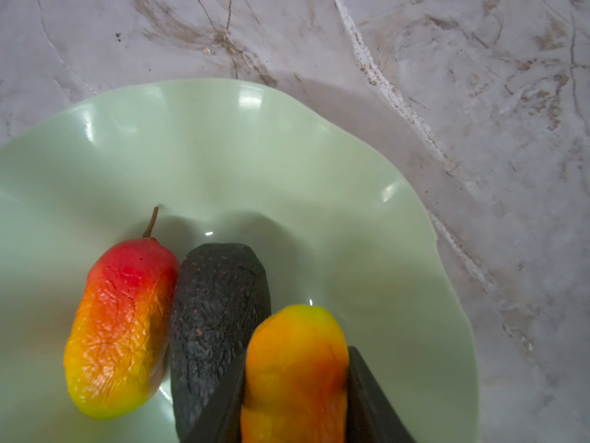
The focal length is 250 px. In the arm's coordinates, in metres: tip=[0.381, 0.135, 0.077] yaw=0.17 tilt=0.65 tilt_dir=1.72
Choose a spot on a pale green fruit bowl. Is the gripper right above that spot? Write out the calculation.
Pale green fruit bowl: at (254, 174)
Where the gripper would land: (294, 360)
Error right in the picture ≈ -0.020 m
Error up in the picture ≈ 0.079 m
Picture right, in the arm's axes = (cos(yaw), sin(yaw)) = (cos(0.17), sin(0.17)) = (0.986, 0.169)
Picture up, in the arm's axes = (-sin(yaw), cos(yaw)) = (-0.169, 0.986)
Move = error right × picture right + error up × picture up = -0.020 × (0.986, 0.169) + 0.079 × (-0.169, 0.986) = (-0.033, 0.075) m
Goal = tip + move = (0.381, 0.135) + (-0.033, 0.075) = (0.348, 0.210) m
Distance to move = √((-0.033)² + 0.075²) = 0.082 m
Lined up (within 0.02 m)? 0.082 ≥ 0.02, so no
